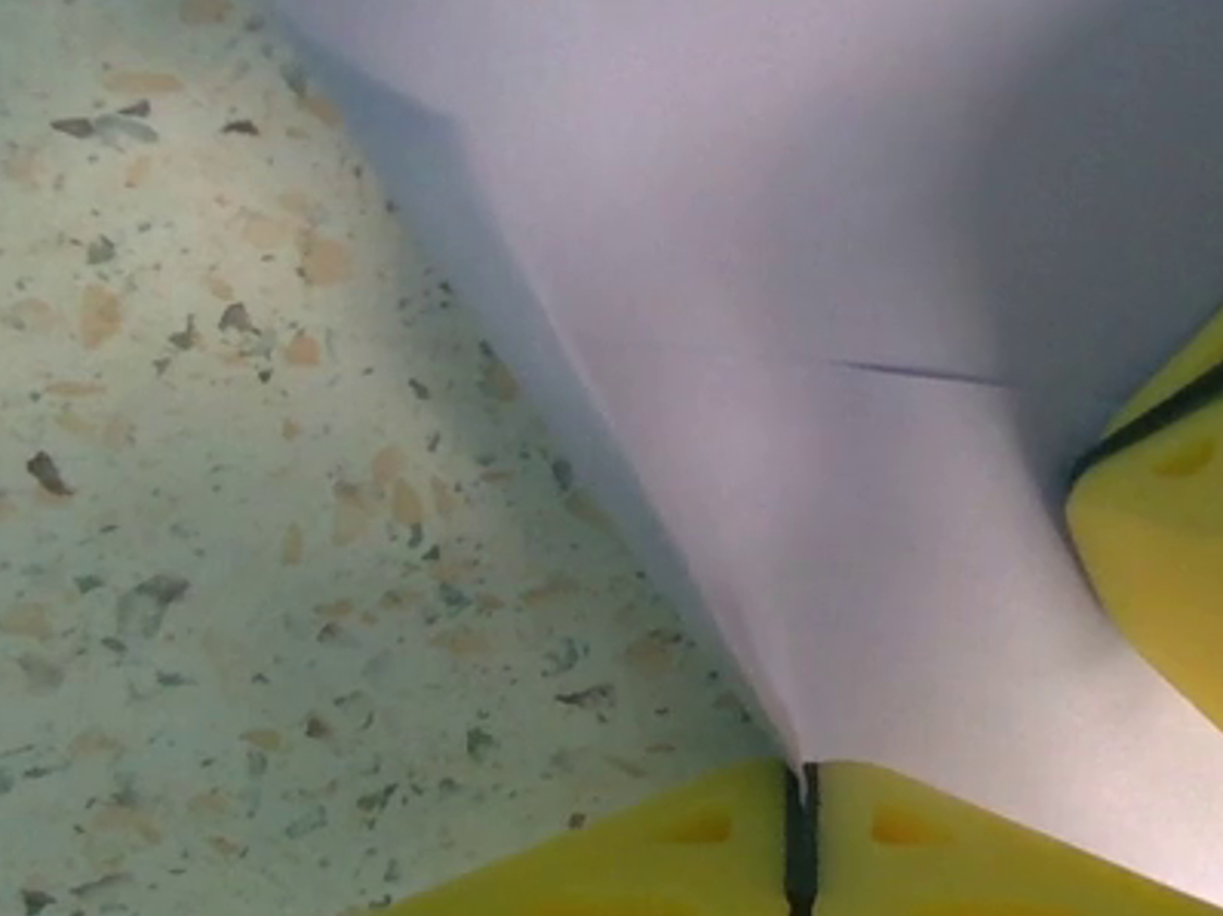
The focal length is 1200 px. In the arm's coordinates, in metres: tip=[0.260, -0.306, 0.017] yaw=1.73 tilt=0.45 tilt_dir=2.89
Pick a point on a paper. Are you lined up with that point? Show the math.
Paper: pixel (843, 41)
Spot straight below the gripper: (791, 799)
Gap right in the image ≈ 0.004 m
Gap up in the image ≈ 0.060 m
Image right, in the arm's axes = (cos(yaw), sin(yaw)) = (cos(1.73), sin(1.73)) = (-0.159, 0.987)
Image up, in the arm's axes = (-sin(yaw), cos(yaw)) = (-0.987, -0.159)
Move = gap right × image right + gap up × image up = 0.004 × (-0.159, 0.987) + 0.060 × (-0.987, -0.159) = (-0.060, -0.006) m
Goal = tip + move = (0.260, -0.306) + (-0.060, -0.006) = (0.200, -0.312) m
Distance to move = √((-0.060)² + (-0.006)²) = 0.060 m
Lined up (within 0.02 m)? 0.060 ≥ 0.02, so no
